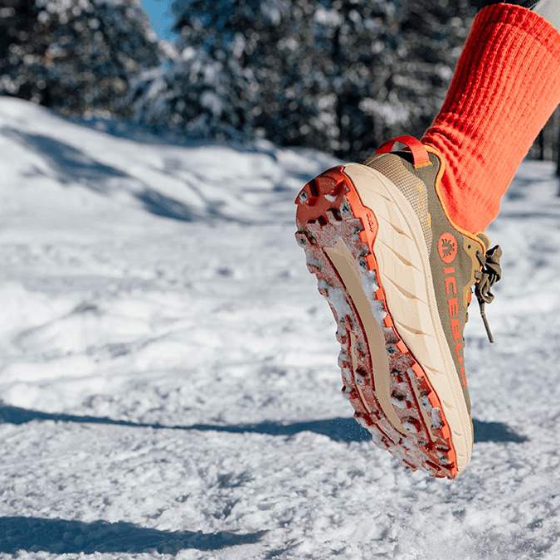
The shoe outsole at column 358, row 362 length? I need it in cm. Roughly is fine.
Approximately 25 cm.
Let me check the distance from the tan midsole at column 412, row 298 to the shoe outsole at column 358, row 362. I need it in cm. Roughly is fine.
Approximately 7 cm.
